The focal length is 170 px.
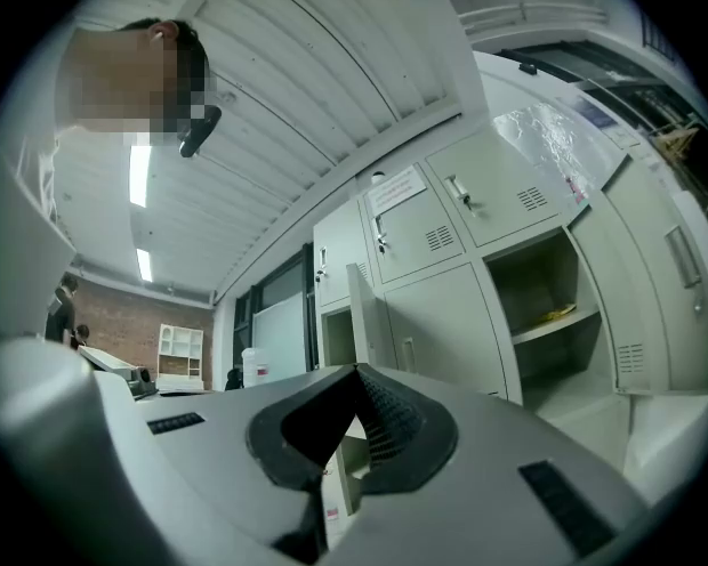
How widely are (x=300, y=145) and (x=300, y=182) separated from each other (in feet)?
1.341

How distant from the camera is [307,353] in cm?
164.2

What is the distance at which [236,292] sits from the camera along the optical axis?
330.7cm

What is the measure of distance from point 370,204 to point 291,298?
1869mm

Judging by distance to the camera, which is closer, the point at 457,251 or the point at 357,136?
the point at 457,251

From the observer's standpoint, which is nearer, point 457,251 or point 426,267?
point 457,251

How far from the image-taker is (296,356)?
191.2 cm

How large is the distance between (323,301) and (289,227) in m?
1.555

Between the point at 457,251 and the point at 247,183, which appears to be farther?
the point at 247,183

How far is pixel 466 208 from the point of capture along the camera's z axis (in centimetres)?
41.9

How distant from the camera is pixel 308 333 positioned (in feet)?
5.595

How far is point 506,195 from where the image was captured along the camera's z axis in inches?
13.74

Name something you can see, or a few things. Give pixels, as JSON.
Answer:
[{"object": "open door", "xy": [364, 314]}]

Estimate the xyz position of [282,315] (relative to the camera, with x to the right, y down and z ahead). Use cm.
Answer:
(-98.6, 45.2, 227.3)

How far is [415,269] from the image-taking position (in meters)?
0.483

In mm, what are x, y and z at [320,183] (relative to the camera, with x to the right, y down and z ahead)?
(-357, -1052, 1647)

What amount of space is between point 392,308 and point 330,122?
1.588m

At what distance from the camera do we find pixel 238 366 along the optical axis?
289.1 centimetres
